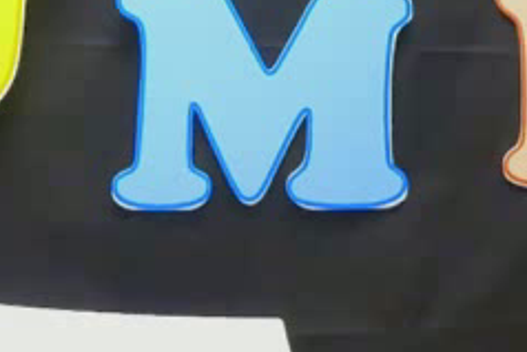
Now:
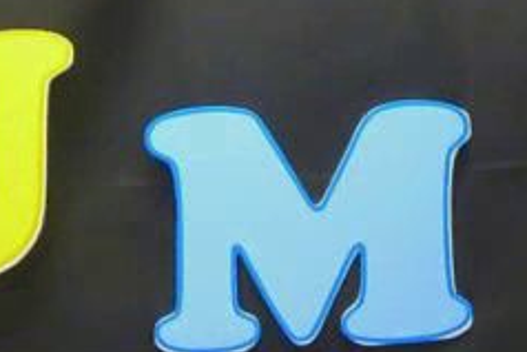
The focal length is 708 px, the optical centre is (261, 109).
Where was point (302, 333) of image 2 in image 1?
[249, 192]
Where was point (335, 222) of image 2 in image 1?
[285, 86]
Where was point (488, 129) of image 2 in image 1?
[429, 15]
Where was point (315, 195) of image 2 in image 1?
[269, 60]
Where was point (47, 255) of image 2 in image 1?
[16, 108]
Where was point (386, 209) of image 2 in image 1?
[333, 78]
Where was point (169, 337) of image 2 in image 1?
[125, 191]
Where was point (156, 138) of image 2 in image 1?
[126, 0]
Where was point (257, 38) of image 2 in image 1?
out of view
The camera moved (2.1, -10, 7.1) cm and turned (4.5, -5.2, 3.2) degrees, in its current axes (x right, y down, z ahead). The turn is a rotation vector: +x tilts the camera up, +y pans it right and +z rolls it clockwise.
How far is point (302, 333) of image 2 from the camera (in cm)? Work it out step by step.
Match in image 1: (249, 192)
Lens distortion: too large to triangulate
Depth by eye ≈ 70.6 cm
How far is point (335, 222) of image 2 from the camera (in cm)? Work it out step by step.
Match in image 1: (285, 86)
Lens distortion: too large to triangulate
Depth by eye ≈ 72.3 cm
